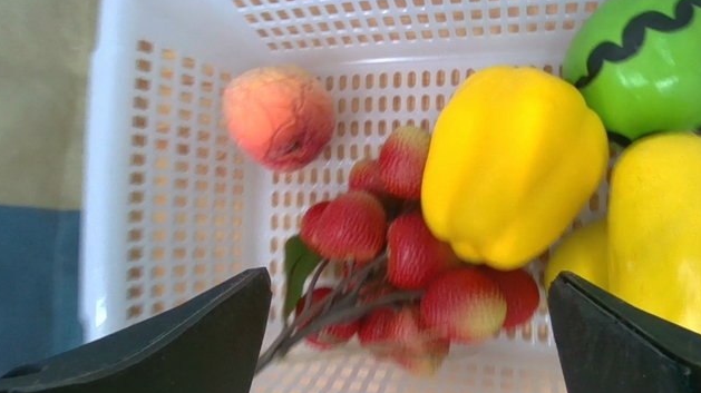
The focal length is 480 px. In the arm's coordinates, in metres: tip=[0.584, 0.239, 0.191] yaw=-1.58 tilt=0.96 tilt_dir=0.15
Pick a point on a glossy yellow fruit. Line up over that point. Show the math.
Glossy yellow fruit: pixel (698, 261)
Going straight down, the gripper lands at: (448, 271)
Offset right in the picture ≈ 0.097 m
Offset up in the picture ≈ 0.005 m
Picture right, in the arm's axes = (cos(yaw), sin(yaw)) = (cos(-1.58), sin(-1.58)) = (-0.009, -1.000)
Picture up, in the arm's axes = (-sin(yaw), cos(yaw)) = (1.000, -0.009)
Move = offset right × picture right + offset up × picture up = 0.097 × (-0.009, -1.000) + 0.005 × (1.000, -0.009) = (0.004, -0.097) m
New position = tip + move = (0.584, 0.239) + (0.004, -0.097) = (0.588, 0.142) m
Length of the move = √(0.004² + (-0.097)²) = 0.097 m
Lined up before the move (within 0.02 m)? 0.097 ≥ 0.02, so no
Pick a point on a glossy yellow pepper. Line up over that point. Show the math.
Glossy yellow pepper: pixel (517, 159)
Going straight down, the gripper lands at: (448, 271)
Offset right in the picture ≈ 0.035 m
Offset up in the picture ≈ 0.046 m
Picture right, in the arm's axes = (cos(yaw), sin(yaw)) = (cos(-1.58), sin(-1.58)) = (-0.009, -1.000)
Picture up, in the arm's axes = (-sin(yaw), cos(yaw)) = (1.000, -0.009)
Move = offset right × picture right + offset up × picture up = 0.035 × (-0.009, -1.000) + 0.046 × (1.000, -0.009) = (0.046, -0.035) m
New position = tip + move = (0.584, 0.239) + (0.046, -0.035) = (0.630, 0.204) m
Length of the move = √(0.046² + (-0.035)²) = 0.058 m
Lined up before the move (within 0.02 m)? 0.058 ≥ 0.02, so no
